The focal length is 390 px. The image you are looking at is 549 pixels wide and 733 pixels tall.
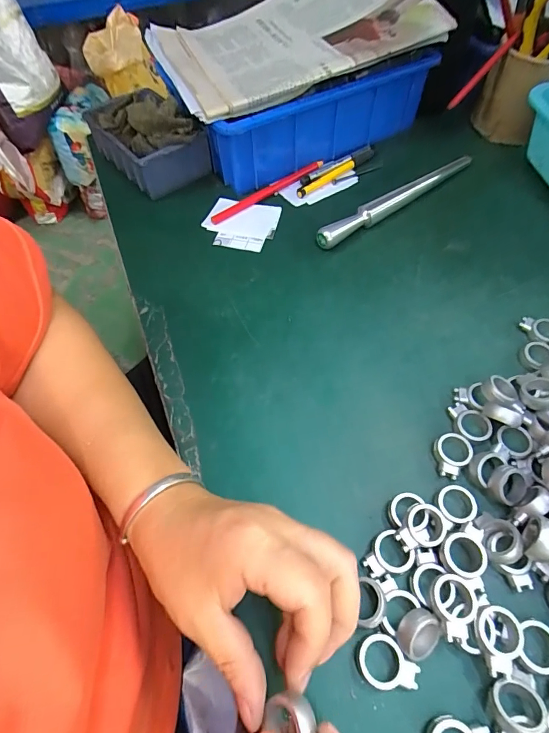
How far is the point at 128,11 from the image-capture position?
1.91 metres

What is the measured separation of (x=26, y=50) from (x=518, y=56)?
1.91 meters

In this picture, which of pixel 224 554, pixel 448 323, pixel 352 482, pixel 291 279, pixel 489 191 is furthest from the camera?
pixel 489 191

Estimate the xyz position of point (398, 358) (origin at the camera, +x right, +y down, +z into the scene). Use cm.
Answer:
(10.9, -0.7, 34.2)

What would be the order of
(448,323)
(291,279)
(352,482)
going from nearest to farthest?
(352,482) → (448,323) → (291,279)

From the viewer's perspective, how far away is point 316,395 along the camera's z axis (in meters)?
0.33

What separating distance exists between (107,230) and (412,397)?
1.75 m

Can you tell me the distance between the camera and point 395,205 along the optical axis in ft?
1.43

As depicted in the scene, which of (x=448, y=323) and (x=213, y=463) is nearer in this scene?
(x=213, y=463)

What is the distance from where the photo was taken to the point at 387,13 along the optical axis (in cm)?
42.9

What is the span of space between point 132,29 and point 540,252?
93.40 inches

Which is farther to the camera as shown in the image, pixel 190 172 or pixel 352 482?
pixel 190 172

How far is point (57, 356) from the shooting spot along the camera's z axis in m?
0.26

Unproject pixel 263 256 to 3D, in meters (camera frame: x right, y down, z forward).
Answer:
(-0.012, -0.118, 0.419)

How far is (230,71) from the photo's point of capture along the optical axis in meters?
0.45

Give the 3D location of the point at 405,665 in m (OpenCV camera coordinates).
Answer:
(0.075, 0.170, 0.223)

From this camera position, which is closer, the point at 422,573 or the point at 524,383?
the point at 422,573

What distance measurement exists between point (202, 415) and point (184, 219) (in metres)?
0.26

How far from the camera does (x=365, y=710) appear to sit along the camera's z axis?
21.9 centimetres

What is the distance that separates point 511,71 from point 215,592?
1.939 feet

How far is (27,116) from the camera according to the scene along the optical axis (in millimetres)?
1552

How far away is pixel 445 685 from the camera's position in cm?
22.6

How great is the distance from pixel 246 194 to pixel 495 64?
0.32 metres
